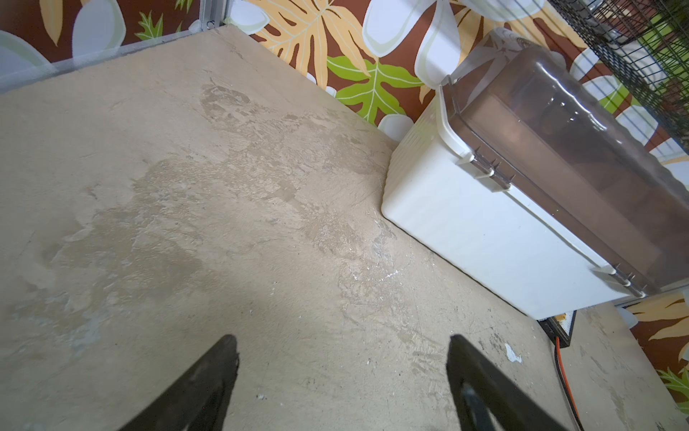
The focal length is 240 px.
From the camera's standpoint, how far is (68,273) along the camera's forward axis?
14.7cm

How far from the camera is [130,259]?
16.6cm

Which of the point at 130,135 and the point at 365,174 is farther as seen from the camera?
the point at 365,174

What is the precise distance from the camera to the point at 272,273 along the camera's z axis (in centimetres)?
21.2

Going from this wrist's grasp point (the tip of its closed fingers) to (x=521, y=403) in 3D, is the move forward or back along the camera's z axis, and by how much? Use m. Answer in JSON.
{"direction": "back", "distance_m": 0.031}

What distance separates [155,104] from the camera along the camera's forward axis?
24.7 centimetres

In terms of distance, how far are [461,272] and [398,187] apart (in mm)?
167

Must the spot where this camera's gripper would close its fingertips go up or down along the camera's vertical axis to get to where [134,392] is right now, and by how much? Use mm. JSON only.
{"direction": "down", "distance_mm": 42}

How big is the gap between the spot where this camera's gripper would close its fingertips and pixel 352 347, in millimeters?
133

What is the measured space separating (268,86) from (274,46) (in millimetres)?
157

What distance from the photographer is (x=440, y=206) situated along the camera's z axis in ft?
0.953

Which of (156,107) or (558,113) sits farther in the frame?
(156,107)

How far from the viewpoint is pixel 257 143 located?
0.291 metres

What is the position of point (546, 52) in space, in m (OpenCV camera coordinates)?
(0.171, -0.126, 0.203)

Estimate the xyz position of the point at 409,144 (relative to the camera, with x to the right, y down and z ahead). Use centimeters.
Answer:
(9.5, -9.1, 34.6)

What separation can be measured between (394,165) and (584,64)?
36.4 cm

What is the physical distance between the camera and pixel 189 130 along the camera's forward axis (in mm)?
251

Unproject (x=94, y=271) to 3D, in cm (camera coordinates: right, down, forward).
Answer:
(-15.8, 3.5, 15.3)

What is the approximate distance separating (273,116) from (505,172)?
29.1cm

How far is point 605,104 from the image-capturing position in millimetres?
433

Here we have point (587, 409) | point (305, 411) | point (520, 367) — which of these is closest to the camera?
point (305, 411)

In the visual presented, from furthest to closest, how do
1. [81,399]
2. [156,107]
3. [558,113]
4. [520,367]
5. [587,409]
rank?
1. [587,409]
2. [520,367]
3. [156,107]
4. [558,113]
5. [81,399]

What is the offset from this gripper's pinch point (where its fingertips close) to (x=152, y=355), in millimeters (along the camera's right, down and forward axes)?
(-114, 30, 52)

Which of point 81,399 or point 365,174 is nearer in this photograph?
point 81,399

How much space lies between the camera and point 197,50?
1.092 ft

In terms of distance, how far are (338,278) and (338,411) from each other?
100 mm

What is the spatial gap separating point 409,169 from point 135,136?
279mm
